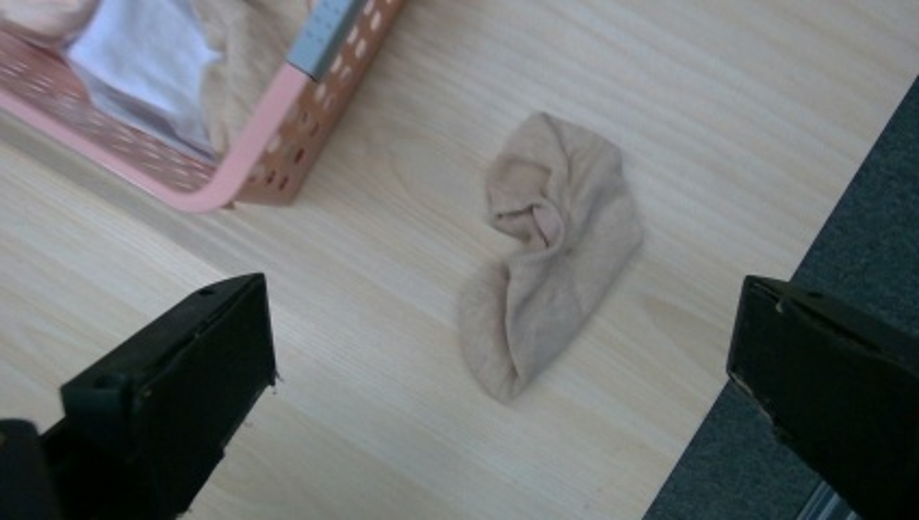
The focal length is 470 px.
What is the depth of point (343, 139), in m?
0.252
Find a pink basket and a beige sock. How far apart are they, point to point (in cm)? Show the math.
Pink basket: pixel (250, 163), depth ≈ 16.8 cm
Beige sock: pixel (553, 250), depth ≈ 24.7 cm
Difference across the image ≈ 12.8 cm
Depth difference = 24.7 - 16.8 = 7.9 cm
Total distance = √(difference across the image² + depth difference²) = √(12.8² + 7.9²) = 15.0 cm
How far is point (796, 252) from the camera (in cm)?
24.1
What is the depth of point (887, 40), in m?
0.237
